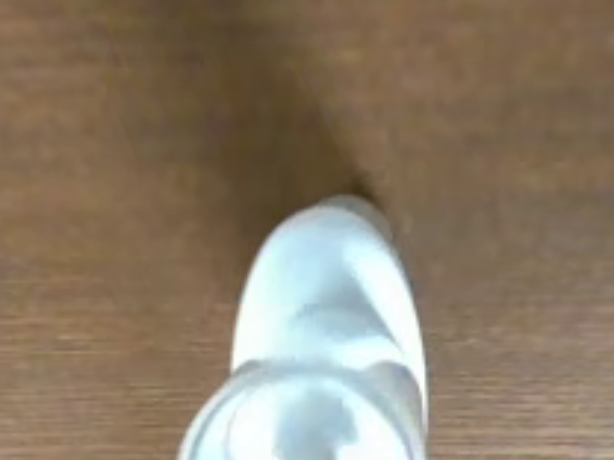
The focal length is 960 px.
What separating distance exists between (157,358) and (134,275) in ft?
0.076

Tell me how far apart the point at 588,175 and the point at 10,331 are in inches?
6.20

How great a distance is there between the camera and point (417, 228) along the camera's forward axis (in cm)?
24.7

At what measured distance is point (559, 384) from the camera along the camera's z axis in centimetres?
24.7

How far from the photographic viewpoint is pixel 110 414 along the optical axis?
0.845ft

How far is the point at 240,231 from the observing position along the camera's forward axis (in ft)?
0.824

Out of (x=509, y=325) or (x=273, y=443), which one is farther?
(x=509, y=325)

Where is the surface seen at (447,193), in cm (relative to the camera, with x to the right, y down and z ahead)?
(3.5, -0.9, 24.6)

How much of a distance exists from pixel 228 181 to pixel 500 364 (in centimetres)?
8.5

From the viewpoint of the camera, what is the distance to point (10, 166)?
255 millimetres

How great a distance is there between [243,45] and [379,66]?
0.114 ft

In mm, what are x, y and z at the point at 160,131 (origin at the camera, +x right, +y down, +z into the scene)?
(-38, -25, 251)

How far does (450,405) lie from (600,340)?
0.042 m

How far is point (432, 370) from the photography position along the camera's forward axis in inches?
9.83

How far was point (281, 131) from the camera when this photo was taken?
249 millimetres

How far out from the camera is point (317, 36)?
246 mm

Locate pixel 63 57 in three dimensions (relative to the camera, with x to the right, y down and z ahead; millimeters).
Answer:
(-63, -44, 252)

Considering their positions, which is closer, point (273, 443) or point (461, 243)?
point (273, 443)

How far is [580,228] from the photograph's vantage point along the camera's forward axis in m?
0.244

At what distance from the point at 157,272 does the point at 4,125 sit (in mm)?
56
